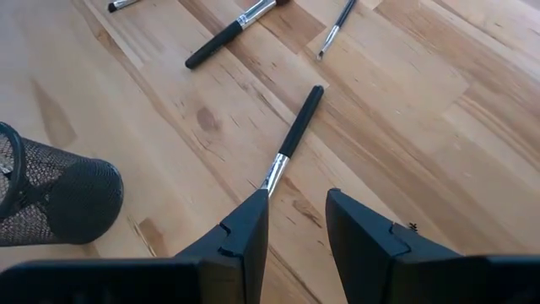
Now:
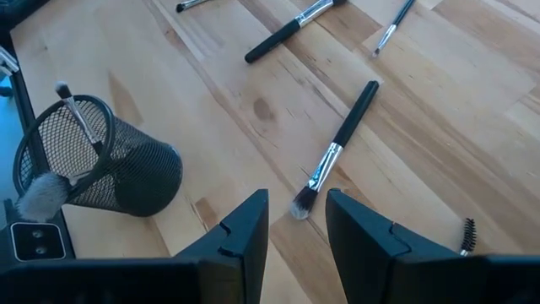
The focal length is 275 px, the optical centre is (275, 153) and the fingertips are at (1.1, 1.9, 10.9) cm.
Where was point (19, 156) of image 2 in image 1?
out of view
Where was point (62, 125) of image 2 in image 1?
out of view
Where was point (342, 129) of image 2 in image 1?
[288, 138]
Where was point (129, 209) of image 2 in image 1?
[67, 236]
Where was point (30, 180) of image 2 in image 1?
out of view
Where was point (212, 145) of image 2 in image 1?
[154, 160]
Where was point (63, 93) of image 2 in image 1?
out of view
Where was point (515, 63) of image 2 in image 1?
[450, 64]
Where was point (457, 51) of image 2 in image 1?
[398, 52]
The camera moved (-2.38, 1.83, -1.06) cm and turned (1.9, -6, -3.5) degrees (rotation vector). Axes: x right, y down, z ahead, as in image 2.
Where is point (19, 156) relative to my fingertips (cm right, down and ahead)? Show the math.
Match in image 1: out of view, so can't triangulate
Depth by eye ~ 21.2 cm
Right of the camera ~ -20.0 cm
Down from the camera ~ 0.3 cm
Offset = (right, down, depth) - fingertips = (-20.0, 0.3, 21.2) - (1.1, 1.9, 10.9) = (-21.1, -1.6, 10.3) cm
If I closed now, would that point be between the fingertips? no
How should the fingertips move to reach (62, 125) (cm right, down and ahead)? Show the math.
Match in image 1: out of view, so can't triangulate
Depth by eye ~ 22.2 cm
Right of the camera ~ -17.5 cm
Down from the camera ~ -2.3 cm
Offset = (right, down, depth) - fingertips = (-17.5, -2.3, 22.2) - (1.1, 1.9, 10.9) = (-18.6, -4.2, 11.3) cm
If I closed now, would that point be between the fingertips? no
